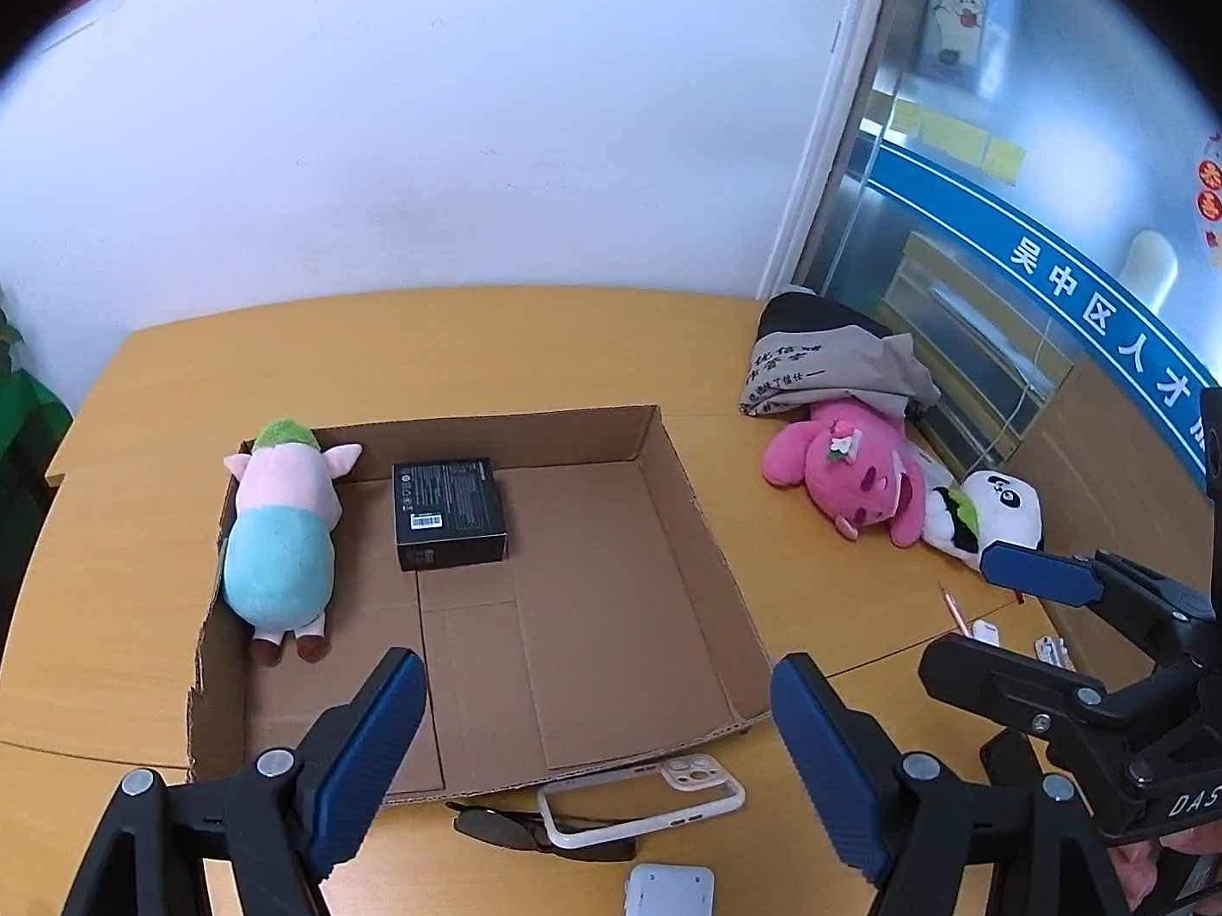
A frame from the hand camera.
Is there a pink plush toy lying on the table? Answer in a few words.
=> Yes, there is.
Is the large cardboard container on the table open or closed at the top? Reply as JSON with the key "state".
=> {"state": "open"}
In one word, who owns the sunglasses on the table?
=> Unknown
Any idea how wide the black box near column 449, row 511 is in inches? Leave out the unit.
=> 3.9
